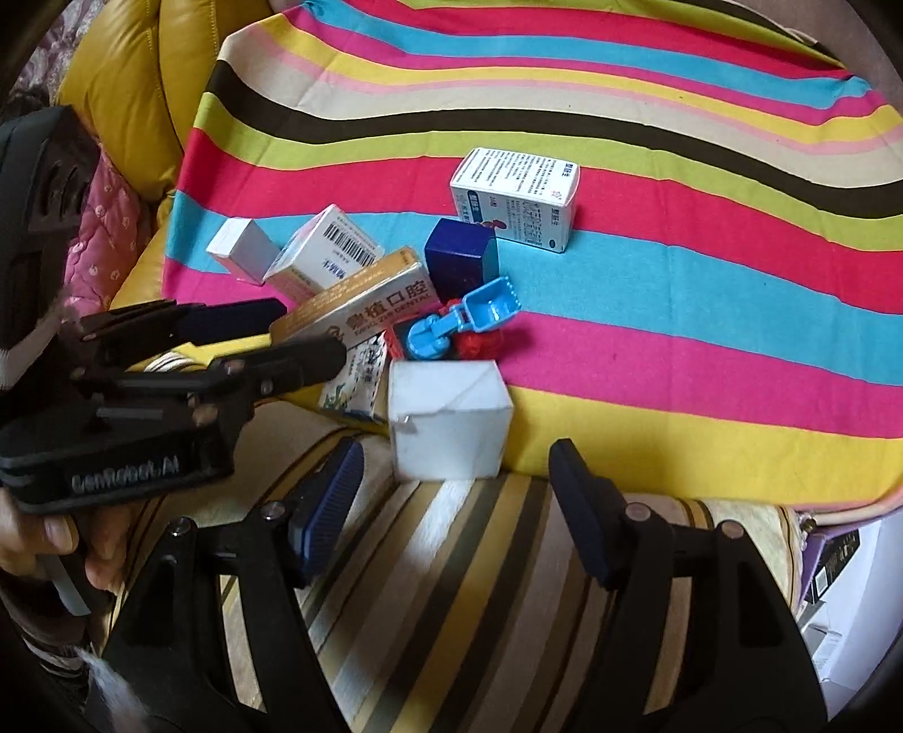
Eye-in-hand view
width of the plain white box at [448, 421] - 4.3 centimeters
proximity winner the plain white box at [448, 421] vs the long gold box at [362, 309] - the plain white box
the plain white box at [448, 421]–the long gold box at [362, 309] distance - 6.4 centimeters
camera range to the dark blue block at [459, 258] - 14.8 centimeters
